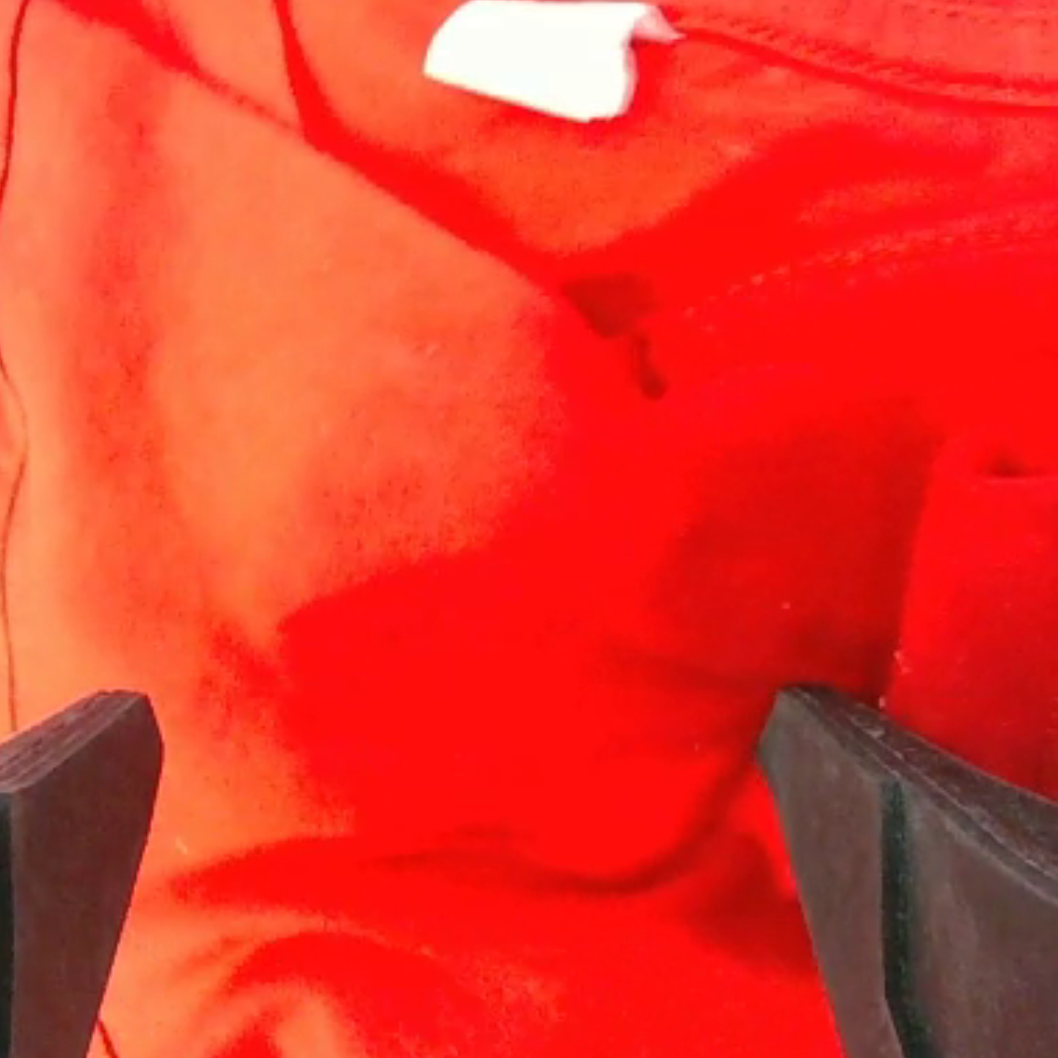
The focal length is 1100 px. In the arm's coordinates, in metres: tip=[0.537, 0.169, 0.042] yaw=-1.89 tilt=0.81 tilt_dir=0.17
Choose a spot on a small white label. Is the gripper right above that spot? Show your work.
Small white label: pixel (554, 51)
Spot straight below the gripper: (462, 714)
Gap right in the image: about 0.012 m
Gap up in the image: about 0.084 m
Image right, in the arm's axes = (cos(yaw), sin(yaw)) = (cos(-1.89), sin(-1.89)) = (-0.314, -0.949)
Image up, in the arm's axes = (-sin(yaw), cos(yaw)) = (0.949, -0.314)
Move = gap right * image right + gap up * image up = 0.012 * (-0.314, -0.949) + 0.084 * (0.949, -0.314) = (0.076, -0.038) m
New position = tip + move = (0.537, 0.169) + (0.076, -0.038) = (0.613, 0.131) m
Length of the move = sqrt(0.076^2 + (-0.038)^2) = 0.085 m
Lined up (within 0.02 m)? 0.085 >= 0.02, so no
